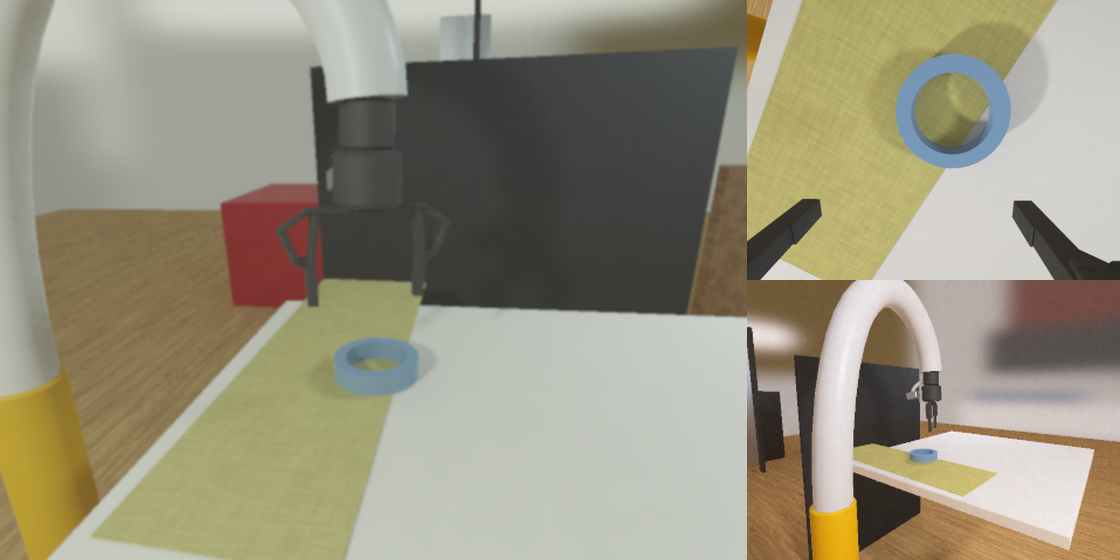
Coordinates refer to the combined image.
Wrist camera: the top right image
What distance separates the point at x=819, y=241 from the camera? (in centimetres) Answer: ~27.4 centimetres
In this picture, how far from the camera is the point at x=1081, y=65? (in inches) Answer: ~8.1 inches
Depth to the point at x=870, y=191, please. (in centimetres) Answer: ~25.1 centimetres
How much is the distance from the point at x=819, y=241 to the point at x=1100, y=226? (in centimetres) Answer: ~33.9 centimetres
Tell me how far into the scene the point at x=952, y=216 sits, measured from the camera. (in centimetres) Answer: ~25.6 centimetres
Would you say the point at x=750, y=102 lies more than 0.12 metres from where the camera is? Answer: Yes
